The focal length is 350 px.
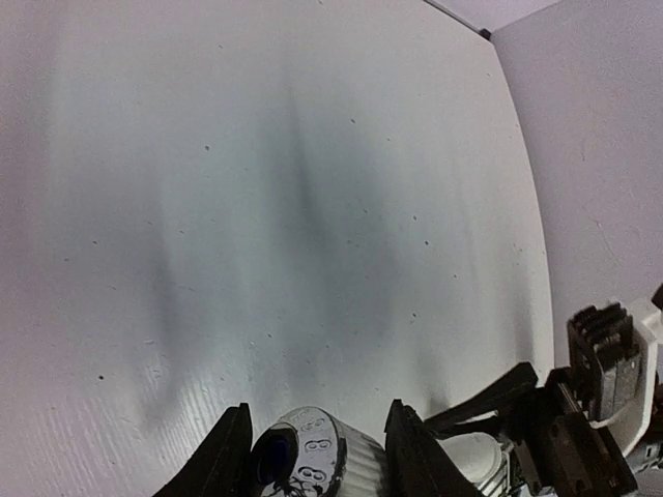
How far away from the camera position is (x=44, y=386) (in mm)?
151

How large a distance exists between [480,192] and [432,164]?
111 mm

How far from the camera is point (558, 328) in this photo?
589 mm

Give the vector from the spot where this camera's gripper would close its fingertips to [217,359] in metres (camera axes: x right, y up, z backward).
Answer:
(-0.071, -0.026, -0.125)

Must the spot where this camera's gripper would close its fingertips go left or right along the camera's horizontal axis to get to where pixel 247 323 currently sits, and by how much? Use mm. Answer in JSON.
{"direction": "left", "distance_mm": 53}

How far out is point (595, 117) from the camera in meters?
0.494

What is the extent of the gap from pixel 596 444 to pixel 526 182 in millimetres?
540

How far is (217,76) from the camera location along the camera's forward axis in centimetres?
24.3

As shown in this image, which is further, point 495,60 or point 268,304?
point 495,60

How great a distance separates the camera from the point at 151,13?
0.700 feet

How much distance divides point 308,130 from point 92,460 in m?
0.294

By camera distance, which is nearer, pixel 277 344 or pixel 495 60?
pixel 277 344

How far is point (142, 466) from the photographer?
0.175 meters

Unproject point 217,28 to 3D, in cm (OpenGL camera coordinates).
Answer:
(-8.7, 17.7, -24.6)

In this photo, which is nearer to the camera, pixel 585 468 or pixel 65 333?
pixel 585 468

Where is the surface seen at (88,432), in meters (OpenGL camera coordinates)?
(-0.143, -0.116, -0.161)

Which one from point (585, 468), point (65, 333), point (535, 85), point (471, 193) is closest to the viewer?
point (585, 468)

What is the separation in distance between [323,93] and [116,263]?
225mm

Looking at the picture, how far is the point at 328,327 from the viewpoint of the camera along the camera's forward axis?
0.274 metres

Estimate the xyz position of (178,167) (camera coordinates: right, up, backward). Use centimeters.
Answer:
(-9.7, 5.0, -22.0)

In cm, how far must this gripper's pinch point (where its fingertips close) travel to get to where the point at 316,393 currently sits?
17.9

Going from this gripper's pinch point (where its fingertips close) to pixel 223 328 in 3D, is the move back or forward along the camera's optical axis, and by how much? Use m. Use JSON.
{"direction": "forward", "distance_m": 0.131}

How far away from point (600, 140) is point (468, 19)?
0.350 metres

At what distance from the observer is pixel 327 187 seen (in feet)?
0.956

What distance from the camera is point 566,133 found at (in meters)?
0.545

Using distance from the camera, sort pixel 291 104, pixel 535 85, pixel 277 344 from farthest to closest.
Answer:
pixel 535 85 → pixel 291 104 → pixel 277 344

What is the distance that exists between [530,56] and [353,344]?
677 millimetres
